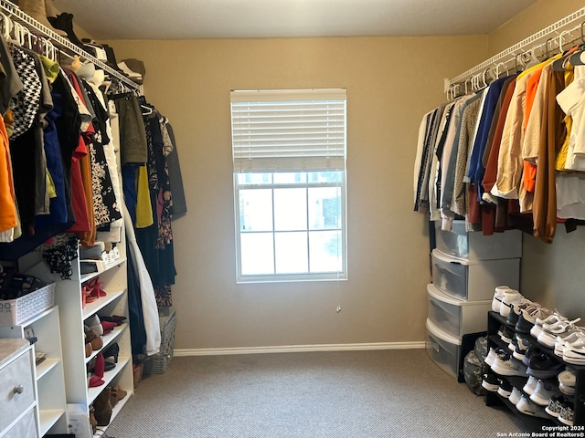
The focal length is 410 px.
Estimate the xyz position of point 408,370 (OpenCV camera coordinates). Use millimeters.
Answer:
(774, 1019, 2727)

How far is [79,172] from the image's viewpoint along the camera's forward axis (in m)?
1.57

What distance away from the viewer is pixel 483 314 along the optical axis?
8.34 feet

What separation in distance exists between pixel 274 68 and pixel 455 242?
170cm

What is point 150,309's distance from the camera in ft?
8.07

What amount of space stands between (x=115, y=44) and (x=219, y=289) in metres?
1.89

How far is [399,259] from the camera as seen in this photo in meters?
3.04

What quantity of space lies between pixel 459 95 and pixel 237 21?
1.58 metres

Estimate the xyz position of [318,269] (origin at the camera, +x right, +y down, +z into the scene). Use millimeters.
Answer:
(195, 380, 3051)

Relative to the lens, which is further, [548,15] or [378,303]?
[378,303]

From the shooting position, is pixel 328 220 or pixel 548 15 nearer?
pixel 548 15

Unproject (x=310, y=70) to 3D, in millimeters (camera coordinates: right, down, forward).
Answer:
(126, -1048, 2875)

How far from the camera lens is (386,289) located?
10.0 ft

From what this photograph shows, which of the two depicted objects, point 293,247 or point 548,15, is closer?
point 548,15

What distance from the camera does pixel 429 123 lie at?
2654mm

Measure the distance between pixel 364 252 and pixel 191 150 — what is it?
1.46 meters

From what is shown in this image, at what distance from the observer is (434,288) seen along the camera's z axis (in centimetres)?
287

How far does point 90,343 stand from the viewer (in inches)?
80.6

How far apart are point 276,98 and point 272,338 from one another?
1762 mm

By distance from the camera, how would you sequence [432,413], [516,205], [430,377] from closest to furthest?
[516,205], [432,413], [430,377]

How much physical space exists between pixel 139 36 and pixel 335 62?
4.47ft

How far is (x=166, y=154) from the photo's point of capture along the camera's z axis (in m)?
2.68

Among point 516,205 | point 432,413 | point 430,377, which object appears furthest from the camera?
point 430,377
